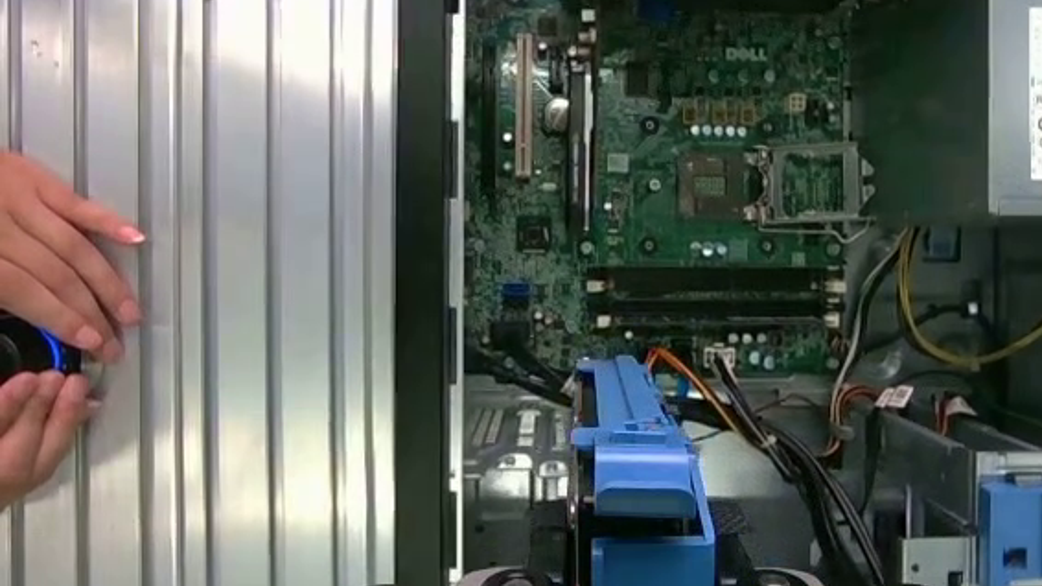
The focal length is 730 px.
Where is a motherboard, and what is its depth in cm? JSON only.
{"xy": [665, 181], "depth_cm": 46.1}
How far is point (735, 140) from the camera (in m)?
0.46
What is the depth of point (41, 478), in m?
0.42
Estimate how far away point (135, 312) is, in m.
0.45
